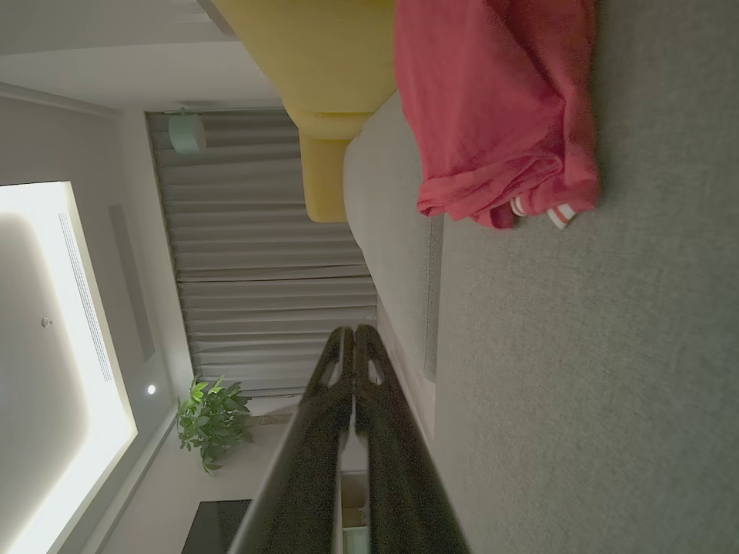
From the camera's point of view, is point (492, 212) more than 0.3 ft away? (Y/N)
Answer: Y
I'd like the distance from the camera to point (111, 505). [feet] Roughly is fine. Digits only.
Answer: 9
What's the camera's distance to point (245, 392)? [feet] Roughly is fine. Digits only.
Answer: 14
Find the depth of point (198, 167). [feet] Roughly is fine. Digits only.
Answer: 11
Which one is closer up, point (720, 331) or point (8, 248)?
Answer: point (720, 331)
